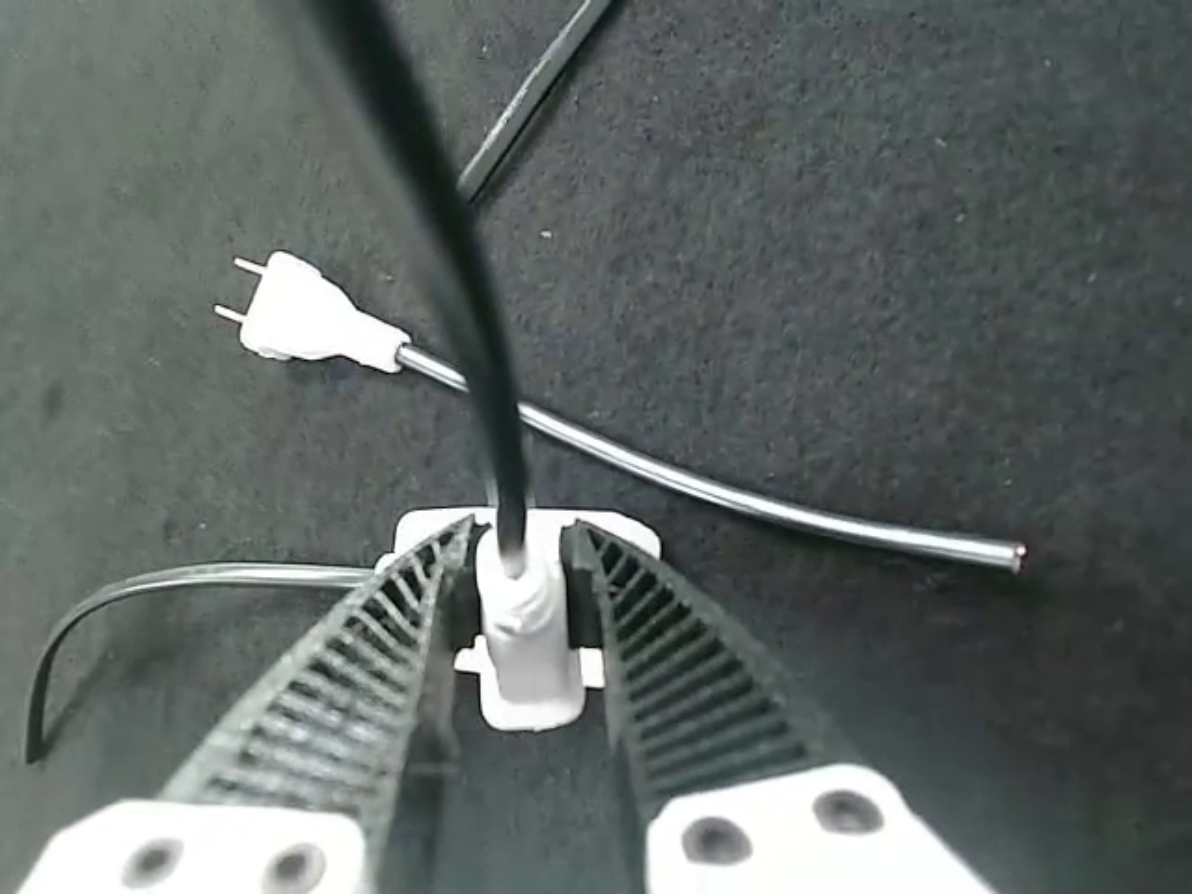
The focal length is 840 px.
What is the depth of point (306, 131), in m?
0.221
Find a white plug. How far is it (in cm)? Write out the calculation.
Pixel: (300, 315)
Edge pixels: (298, 359), (330, 282)
Span in the image = sqrt((330 - 298)^2 + (359 - 282)^2) = 83 px
Physical span ≈ 2.0 cm
Distance = focal length * physical span / span in the image = 840 * 2.0 / 83 = 20.2 cm
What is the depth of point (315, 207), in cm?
21.4
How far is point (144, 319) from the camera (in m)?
0.232
